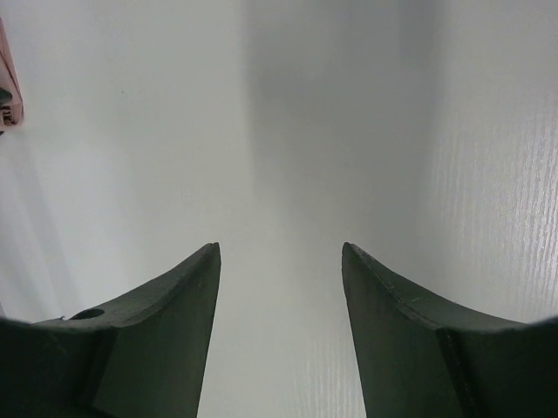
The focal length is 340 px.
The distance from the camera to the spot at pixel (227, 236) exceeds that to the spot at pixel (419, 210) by 0.085 meters.
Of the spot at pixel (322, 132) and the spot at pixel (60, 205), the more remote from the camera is the spot at pixel (60, 205).
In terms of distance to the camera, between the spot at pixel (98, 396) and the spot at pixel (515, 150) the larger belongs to the spot at pixel (515, 150).
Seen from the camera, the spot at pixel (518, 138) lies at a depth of 0.176 meters.
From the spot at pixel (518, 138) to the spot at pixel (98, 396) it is 0.208 meters.
